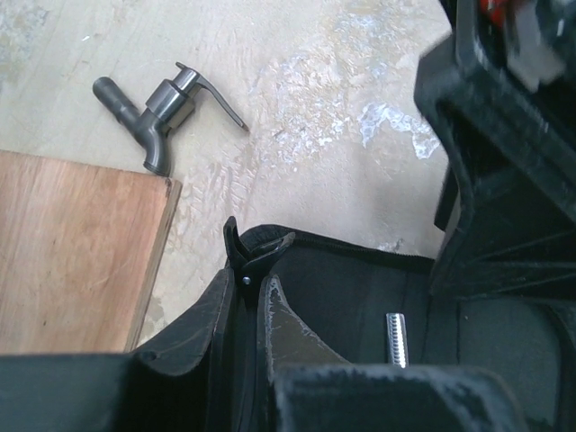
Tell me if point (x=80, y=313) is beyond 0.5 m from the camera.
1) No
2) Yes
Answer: 1)
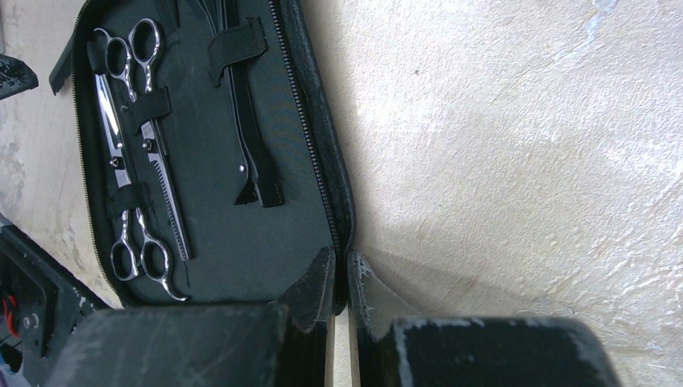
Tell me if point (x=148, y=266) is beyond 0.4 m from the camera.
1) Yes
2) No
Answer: 2)
